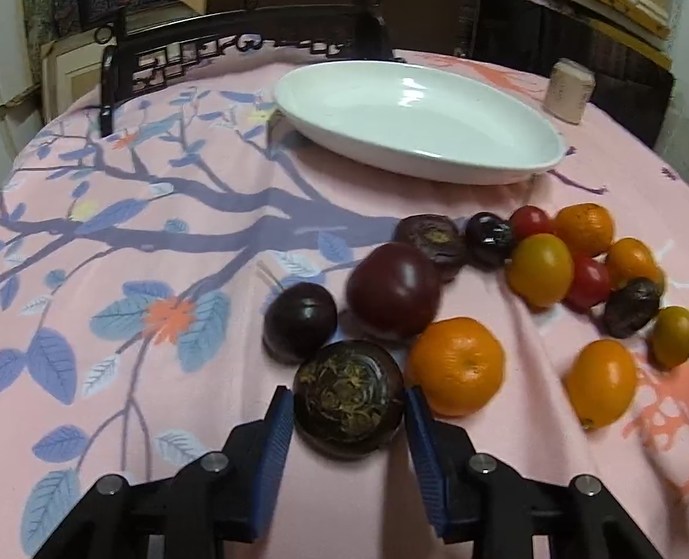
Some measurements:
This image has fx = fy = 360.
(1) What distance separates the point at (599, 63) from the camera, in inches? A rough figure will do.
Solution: 54
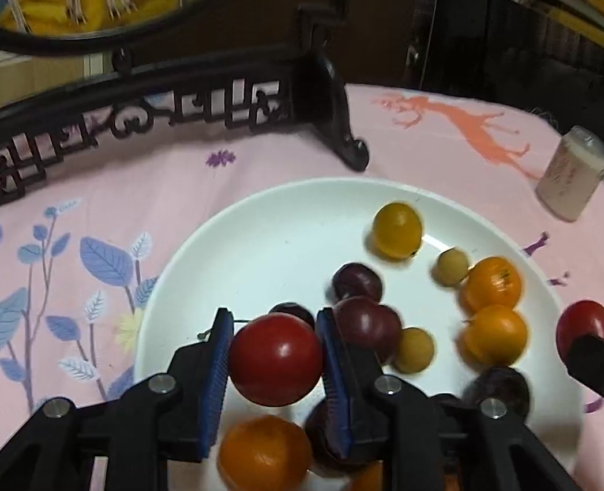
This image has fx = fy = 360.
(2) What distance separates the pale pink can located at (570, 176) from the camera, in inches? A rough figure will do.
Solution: 11
